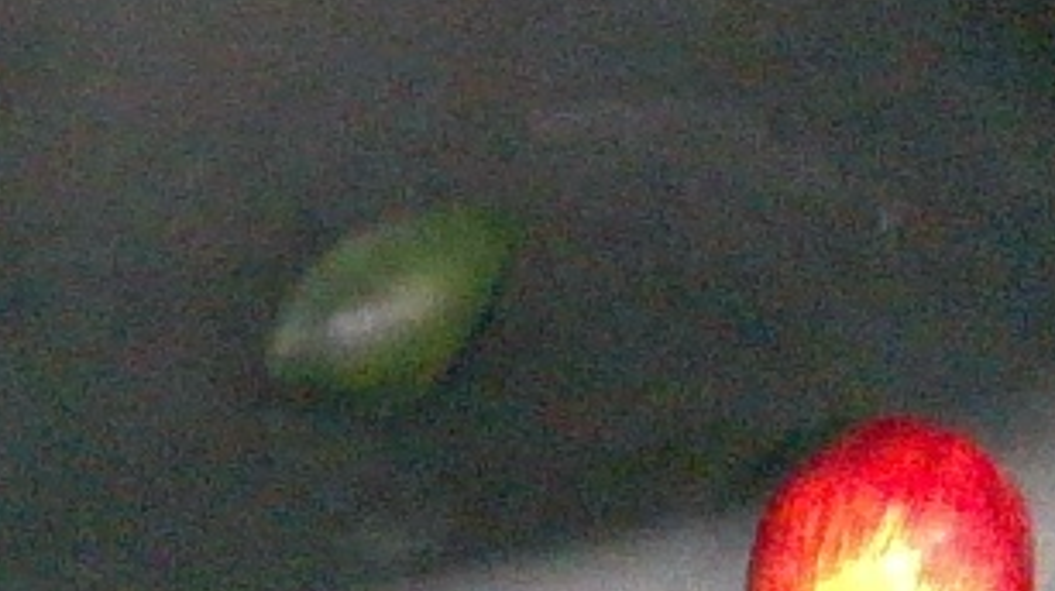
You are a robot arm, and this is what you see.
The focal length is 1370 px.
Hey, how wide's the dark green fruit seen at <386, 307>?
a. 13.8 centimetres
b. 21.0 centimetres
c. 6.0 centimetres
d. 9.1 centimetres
c
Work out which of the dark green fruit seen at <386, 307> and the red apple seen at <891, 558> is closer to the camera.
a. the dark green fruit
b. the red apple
b
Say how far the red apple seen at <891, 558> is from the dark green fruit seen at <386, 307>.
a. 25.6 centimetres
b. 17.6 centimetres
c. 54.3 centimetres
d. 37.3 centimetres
b
